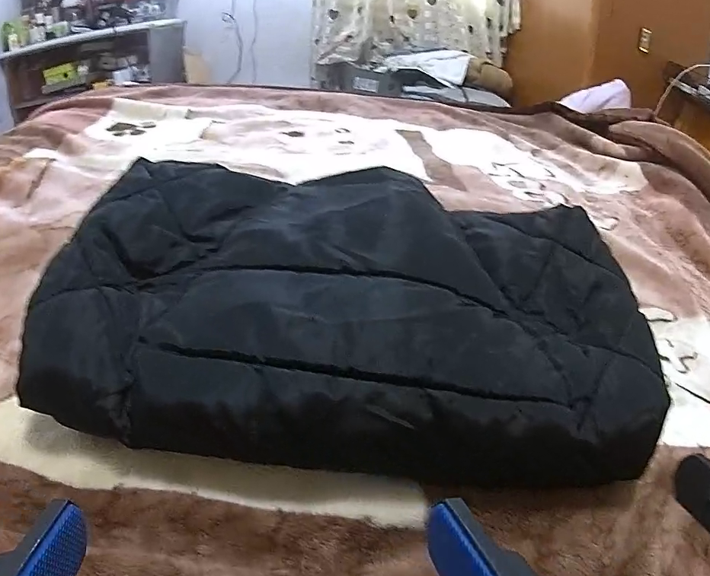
**Measure the straight-line distance from the black quilted jacket at (342, 328) to the cluttered shelf at (91, 62).**
1.95 meters.

**Under 0.6 meters from the camera, the cluttered shelf at (91, 62)? Reply YES or NO.**
NO.

**how far away is the black quilted jacket at (342, 328) from the camera in this shot**
0.30 meters.

